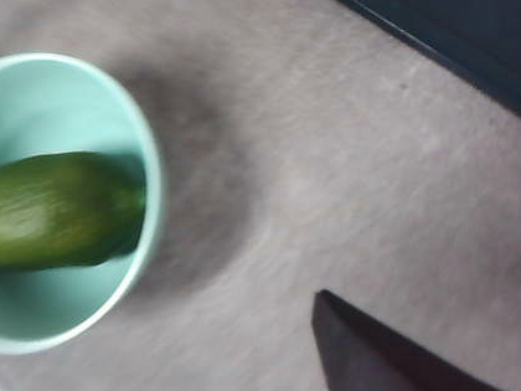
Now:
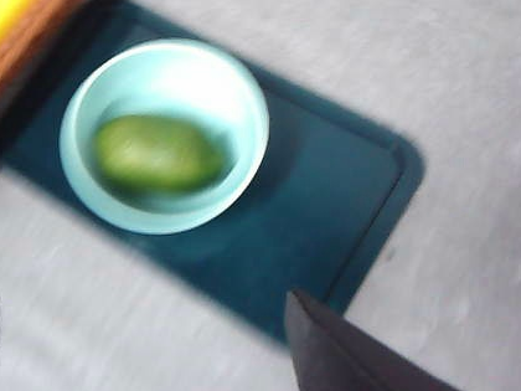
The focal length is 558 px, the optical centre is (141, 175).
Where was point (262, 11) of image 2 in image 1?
out of view
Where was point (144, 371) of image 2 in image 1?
[311, 147]
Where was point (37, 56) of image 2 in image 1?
out of view
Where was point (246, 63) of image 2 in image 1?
out of view
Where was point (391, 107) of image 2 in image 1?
out of view
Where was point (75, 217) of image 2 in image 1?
out of view
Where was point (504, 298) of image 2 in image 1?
out of view
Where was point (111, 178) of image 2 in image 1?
out of view
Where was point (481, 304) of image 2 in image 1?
out of view
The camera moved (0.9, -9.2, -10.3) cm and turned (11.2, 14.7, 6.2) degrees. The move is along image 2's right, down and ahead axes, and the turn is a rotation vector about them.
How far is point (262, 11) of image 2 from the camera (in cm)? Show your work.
In image 1: out of view, so can't triangulate
Estimated depth: about 40.9 cm
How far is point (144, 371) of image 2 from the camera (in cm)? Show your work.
In image 1: (311, 147)
Lens distortion: small
Corrected for the turn = (311, 147) rotated by (-11.2, -14.7, -6.2) degrees = (165, 246)
Disparity in y = 246 - 371 = -125 px
Pixels from centre = 246 - 175 = 71 px
Depth = (focal length * move down - pixels from centre * move ahead) / disparity = (558 * (-9.2) - 71 * (-10.3)) / (-125) = (-5133.6 - (-731.3)) / (-125) = -4402.3 / (-125) = 35.2 cm
